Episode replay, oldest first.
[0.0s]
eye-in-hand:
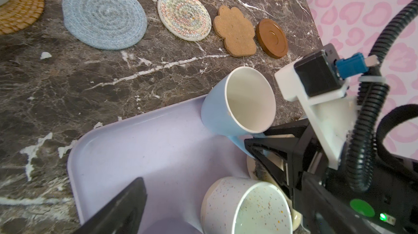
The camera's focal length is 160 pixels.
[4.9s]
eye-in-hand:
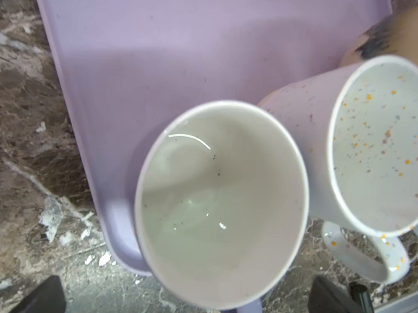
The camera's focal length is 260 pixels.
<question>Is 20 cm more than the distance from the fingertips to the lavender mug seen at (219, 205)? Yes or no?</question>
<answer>yes</answer>
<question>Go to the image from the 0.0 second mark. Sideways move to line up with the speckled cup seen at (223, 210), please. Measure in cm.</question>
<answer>right 0.2 cm</answer>
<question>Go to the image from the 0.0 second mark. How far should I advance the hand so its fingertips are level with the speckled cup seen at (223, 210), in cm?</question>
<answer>4.8 cm</answer>
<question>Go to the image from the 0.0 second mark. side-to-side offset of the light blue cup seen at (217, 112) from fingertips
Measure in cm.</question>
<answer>left 0.5 cm</answer>
